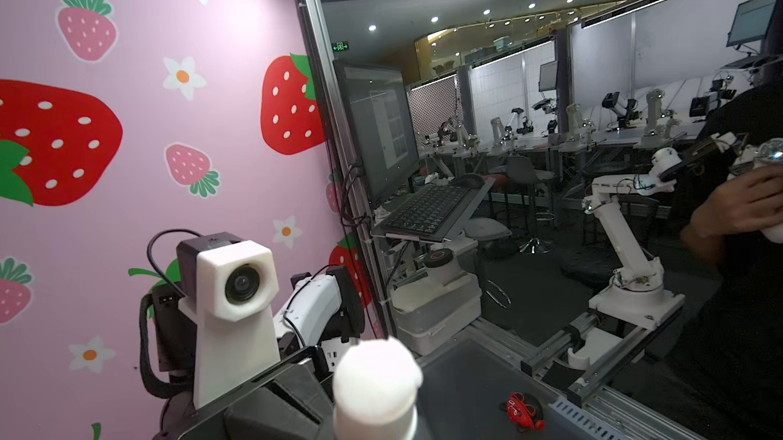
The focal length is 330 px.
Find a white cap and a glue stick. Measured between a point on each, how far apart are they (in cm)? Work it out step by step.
White cap: pixel (363, 433), depth ≈ 6.4 cm
Glue stick: pixel (385, 386), depth ≈ 6.7 cm
Difference in the image plane ≈ 0.8 cm
Depth difference = 6.7 - 6.4 = 0.3 cm
Distance = √(difference in the image plane² + depth difference²) = √(0.8² + 0.3²) = 0.9 cm
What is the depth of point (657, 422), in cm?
60.1
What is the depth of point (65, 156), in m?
0.502
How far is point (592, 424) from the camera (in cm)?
62.9
